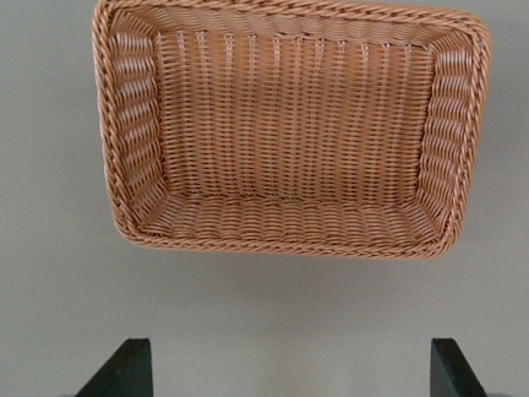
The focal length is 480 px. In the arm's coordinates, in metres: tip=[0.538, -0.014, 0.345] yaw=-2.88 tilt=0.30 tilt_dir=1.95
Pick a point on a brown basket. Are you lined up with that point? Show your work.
Brown basket: pixel (273, 121)
Going straight down, the gripper lands at: (299, 103)
Offset right in the picture: about -0.027 m
Offset up in the picture: about -0.019 m
Picture right, in the arm's axes = (cos(yaw), sin(yaw)) = (cos(-2.88), sin(-2.88)) = (-0.966, -0.259)
Picture up, in the arm's axes = (-sin(yaw), cos(yaw)) = (0.259, -0.966)
Move = offset right * picture right + offset up * picture up = -0.027 * (-0.966, -0.259) + (-0.019) * (0.259, -0.966) = (0.021, 0.025) m
Goal = tip + move = (0.538, -0.014) + (0.021, 0.025) = (0.559, 0.011) m
Length of the move = sqrt(0.021^2 + 0.025^2) = 0.033 m
Lined up (within 0.02 m)? 0.033 >= 0.02, so no
